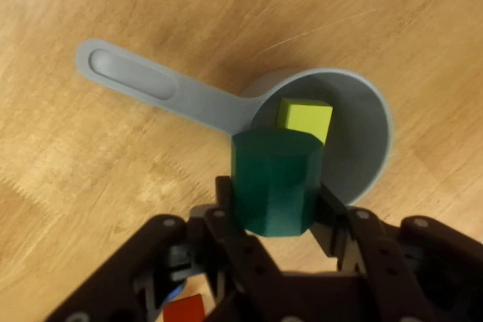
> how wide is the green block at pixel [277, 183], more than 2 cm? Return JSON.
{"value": true}
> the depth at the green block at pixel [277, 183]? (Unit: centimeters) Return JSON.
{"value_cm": 13.3}
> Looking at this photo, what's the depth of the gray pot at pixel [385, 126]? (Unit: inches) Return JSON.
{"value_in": 7.1}
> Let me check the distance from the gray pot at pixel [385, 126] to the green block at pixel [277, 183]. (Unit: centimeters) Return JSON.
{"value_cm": 8.6}
